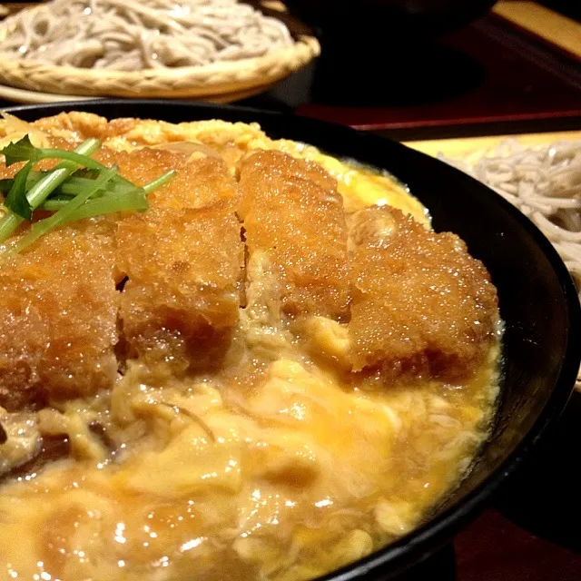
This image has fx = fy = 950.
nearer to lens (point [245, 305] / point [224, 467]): point [224, 467]
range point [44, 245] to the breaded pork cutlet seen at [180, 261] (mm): 39
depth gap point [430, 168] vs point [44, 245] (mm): 85
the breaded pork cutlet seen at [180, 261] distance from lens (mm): 259
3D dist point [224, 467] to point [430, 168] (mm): 158
